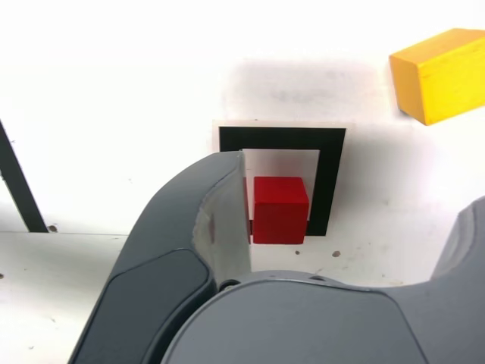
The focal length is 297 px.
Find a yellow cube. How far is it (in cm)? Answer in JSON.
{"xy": [444, 71], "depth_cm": 16.5}
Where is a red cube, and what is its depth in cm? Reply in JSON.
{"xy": [280, 210], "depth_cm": 21.8}
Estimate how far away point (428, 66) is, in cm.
16.5
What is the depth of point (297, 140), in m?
0.232
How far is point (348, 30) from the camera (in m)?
0.193
